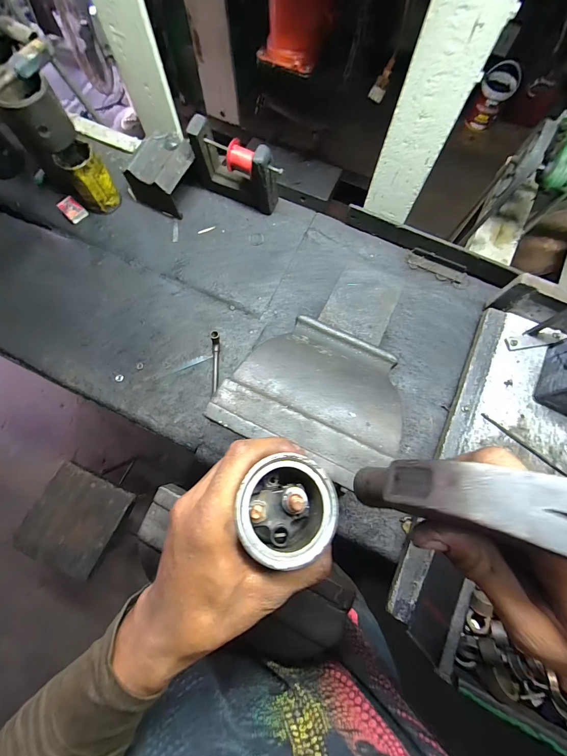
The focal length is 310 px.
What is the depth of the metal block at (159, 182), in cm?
66.0
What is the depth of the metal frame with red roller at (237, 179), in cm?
62.9
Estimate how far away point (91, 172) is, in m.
0.607
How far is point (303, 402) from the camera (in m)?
0.337
